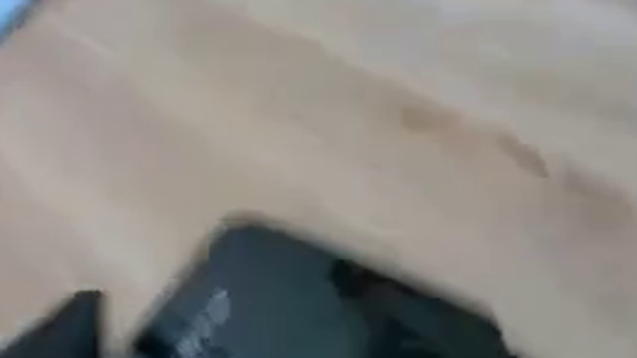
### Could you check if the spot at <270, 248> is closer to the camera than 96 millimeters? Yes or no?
no

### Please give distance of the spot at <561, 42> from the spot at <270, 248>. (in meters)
0.104 meters

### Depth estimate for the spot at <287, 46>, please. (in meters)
0.265 meters

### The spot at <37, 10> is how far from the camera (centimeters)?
31.3 centimeters

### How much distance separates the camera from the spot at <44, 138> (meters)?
0.261 meters

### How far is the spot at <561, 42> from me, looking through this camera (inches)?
9.5 inches

